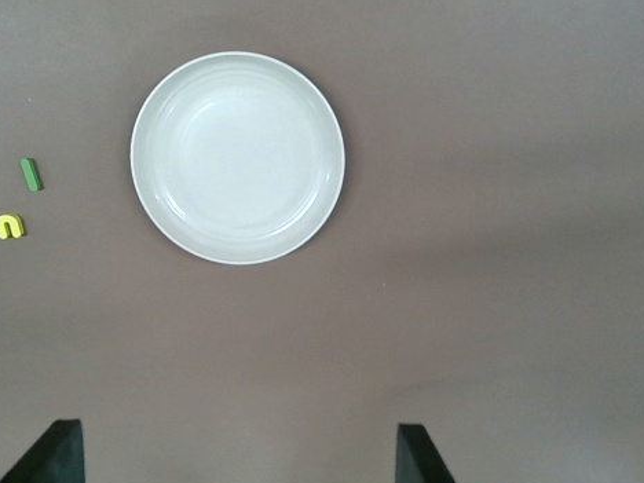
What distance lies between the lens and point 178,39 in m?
0.475

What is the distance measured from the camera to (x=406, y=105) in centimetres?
50.9

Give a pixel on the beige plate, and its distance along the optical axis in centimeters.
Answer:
(237, 156), 50.8 centimeters

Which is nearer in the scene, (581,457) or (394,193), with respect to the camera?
(394,193)

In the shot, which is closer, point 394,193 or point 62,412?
point 394,193

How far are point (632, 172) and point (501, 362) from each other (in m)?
0.236

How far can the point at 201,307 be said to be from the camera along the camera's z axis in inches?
22.02

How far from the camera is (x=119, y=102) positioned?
1.602 feet

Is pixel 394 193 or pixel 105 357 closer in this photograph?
pixel 394 193

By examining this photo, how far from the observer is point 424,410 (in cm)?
61.8

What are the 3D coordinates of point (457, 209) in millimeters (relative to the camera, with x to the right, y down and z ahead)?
(134, -32, 544)

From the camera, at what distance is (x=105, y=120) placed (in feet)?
1.615

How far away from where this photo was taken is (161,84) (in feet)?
1.519

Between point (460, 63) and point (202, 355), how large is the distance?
39.5 cm

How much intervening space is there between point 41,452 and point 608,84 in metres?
0.553

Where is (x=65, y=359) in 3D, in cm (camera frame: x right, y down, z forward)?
(-28.4, 13.1, 56.8)

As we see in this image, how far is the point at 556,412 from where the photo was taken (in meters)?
0.629

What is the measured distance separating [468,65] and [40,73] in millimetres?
398
